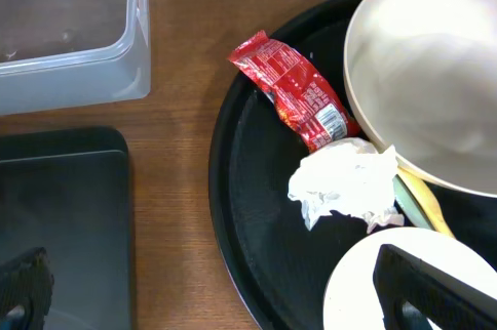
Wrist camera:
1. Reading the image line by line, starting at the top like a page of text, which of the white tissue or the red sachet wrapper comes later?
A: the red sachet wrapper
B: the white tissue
B
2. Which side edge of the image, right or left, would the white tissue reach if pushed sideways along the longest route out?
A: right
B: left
B
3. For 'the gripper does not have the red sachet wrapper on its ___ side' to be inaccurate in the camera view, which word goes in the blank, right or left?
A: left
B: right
B
